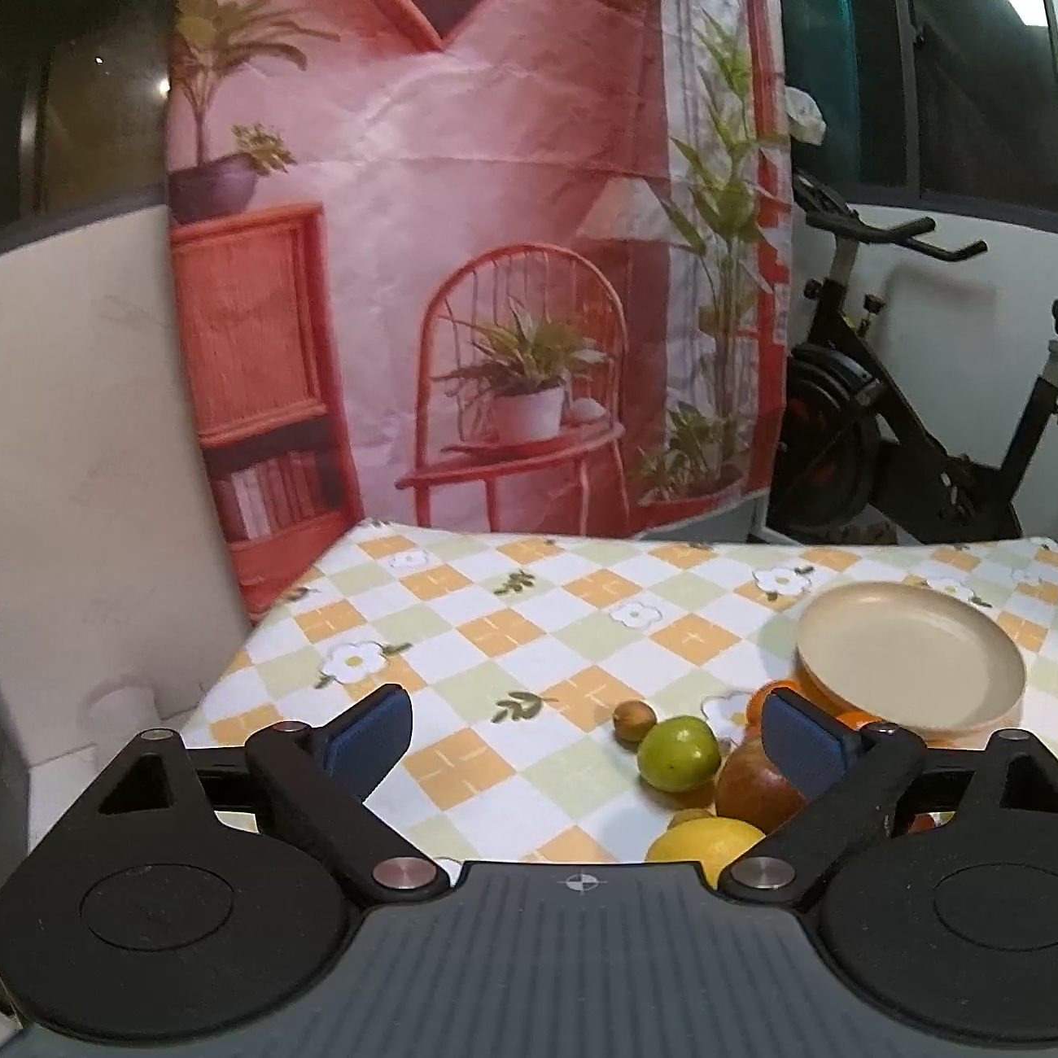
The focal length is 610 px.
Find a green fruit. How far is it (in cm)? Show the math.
Pixel: (678, 754)
Edges: (638, 769), (719, 742)
Apparent size = sqrt((719 - 638)**2 + (769 - 742)**2) = 85 px
Actual size ~ 5.0 cm
Distance from the camera = focal length * actual size / apparent size = 610 * 5.0 / 85 = 35.9 cm
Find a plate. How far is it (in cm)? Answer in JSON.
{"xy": [914, 656], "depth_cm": 44.4}
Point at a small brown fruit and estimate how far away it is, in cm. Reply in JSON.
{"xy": [635, 721], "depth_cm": 38.0}
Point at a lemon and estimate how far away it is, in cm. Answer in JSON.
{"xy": [706, 843], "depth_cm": 25.9}
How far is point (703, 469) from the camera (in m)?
1.351
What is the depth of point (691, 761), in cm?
32.9
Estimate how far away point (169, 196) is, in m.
0.545
